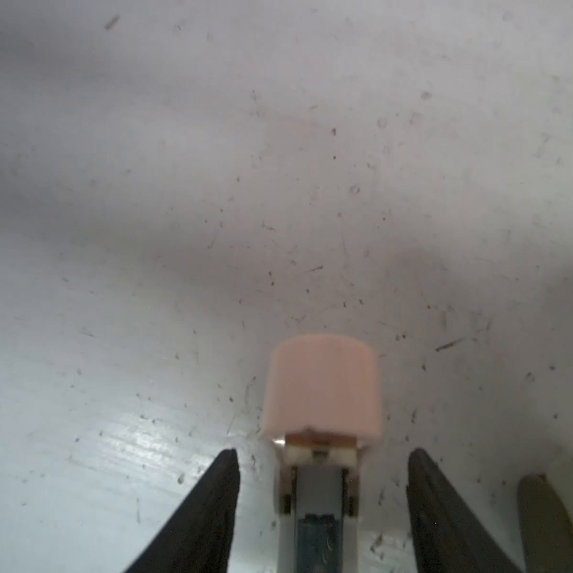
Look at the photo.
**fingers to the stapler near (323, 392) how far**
Approx. 0.053 metres.

